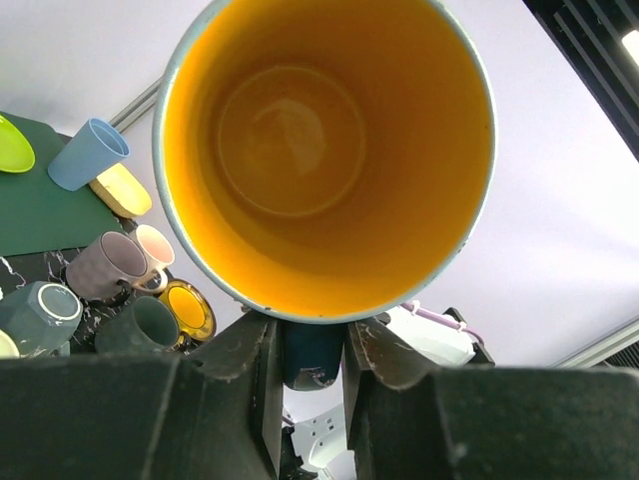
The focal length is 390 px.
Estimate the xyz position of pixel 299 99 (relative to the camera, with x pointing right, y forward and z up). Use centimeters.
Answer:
(-0.8, 15.0, 5.6)

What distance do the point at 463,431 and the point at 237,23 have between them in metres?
0.093

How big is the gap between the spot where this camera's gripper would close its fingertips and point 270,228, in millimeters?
31

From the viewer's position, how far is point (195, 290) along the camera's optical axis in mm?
868

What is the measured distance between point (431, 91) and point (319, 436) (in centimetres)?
55.1

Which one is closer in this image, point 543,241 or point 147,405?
point 147,405

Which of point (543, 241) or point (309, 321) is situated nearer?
point (309, 321)

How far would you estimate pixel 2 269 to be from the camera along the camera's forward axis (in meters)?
0.512

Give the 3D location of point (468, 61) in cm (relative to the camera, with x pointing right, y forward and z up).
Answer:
(3.5, 9.1, 4.3)

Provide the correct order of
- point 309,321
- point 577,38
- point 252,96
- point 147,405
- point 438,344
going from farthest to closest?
point 577,38 > point 438,344 > point 252,96 > point 309,321 > point 147,405

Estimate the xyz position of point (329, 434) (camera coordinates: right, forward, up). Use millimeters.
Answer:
(13, 554, -273)

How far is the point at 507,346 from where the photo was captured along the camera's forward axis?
33.23 inches

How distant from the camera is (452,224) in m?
0.104

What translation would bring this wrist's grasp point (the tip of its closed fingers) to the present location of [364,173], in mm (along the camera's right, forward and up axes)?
(20, 7, 47)

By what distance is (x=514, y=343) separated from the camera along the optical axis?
0.842 meters

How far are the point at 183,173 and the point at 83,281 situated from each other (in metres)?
0.588

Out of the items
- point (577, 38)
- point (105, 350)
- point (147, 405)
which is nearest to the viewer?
point (147, 405)

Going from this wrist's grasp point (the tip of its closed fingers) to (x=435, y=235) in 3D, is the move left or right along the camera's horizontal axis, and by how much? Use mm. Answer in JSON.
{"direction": "right", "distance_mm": 34}

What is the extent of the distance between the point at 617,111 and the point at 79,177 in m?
3.311

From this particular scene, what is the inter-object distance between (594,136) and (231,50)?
901mm

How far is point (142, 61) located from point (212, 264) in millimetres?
882

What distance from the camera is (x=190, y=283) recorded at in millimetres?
872

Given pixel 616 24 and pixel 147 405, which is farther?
pixel 616 24

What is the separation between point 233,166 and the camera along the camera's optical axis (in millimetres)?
152

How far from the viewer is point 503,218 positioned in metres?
0.814

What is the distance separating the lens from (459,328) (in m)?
0.494

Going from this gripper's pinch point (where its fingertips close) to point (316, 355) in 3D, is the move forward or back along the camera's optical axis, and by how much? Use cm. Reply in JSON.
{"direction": "back", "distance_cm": 2.7}
